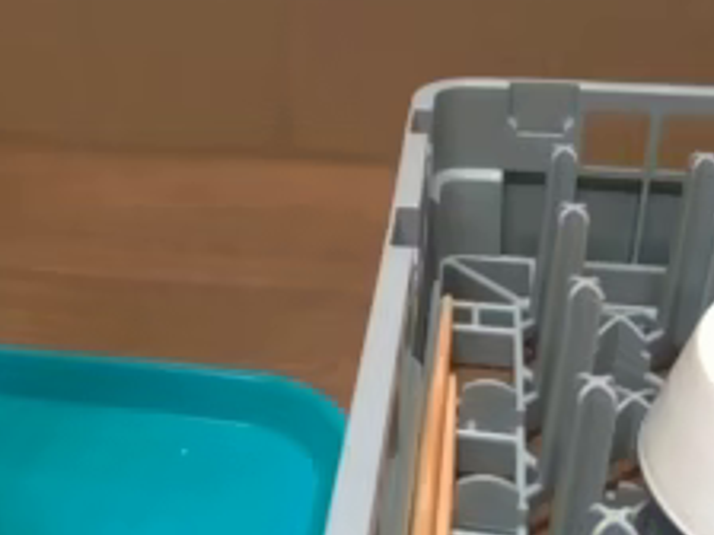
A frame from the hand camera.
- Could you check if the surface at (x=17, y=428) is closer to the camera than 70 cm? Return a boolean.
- True
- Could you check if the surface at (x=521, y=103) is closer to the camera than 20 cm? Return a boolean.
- False
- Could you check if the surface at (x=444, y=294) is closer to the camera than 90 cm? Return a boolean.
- True
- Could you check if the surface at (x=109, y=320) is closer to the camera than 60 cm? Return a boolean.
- True
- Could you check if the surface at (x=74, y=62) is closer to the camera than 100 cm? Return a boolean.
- True
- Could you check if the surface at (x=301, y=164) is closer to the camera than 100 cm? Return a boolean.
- True
